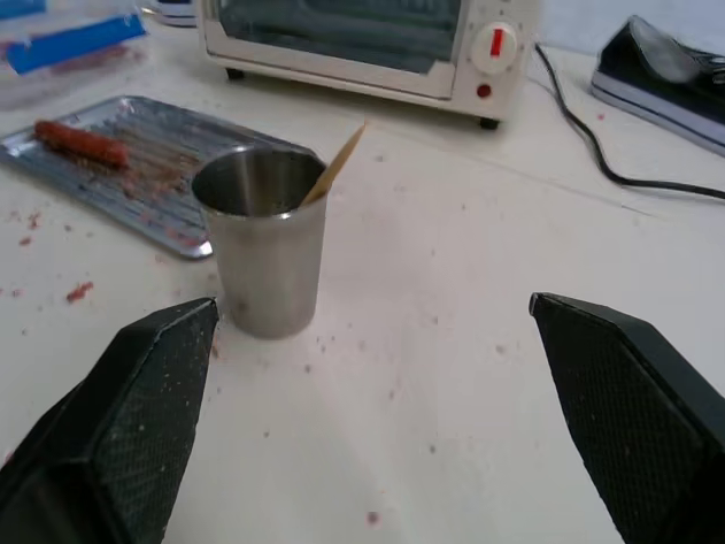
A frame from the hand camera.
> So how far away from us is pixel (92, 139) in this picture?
35.3 cm
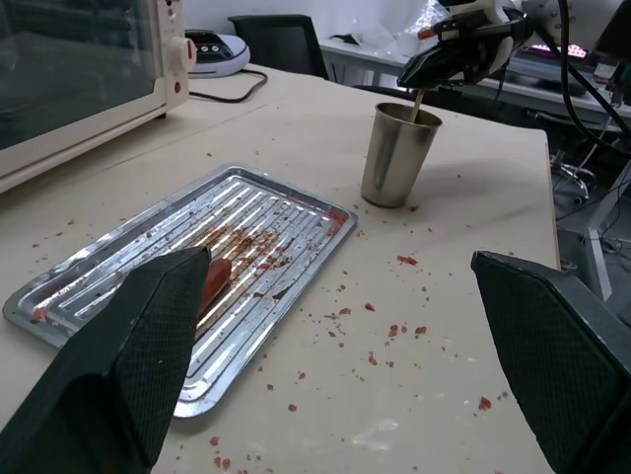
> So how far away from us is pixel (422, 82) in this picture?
35.3 cm
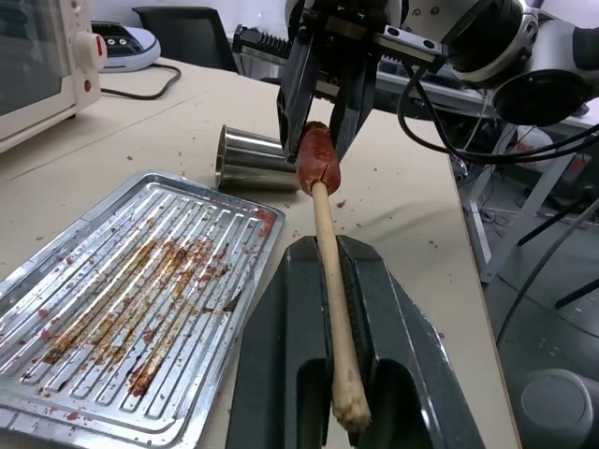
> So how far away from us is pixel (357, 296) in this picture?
6.9 cm
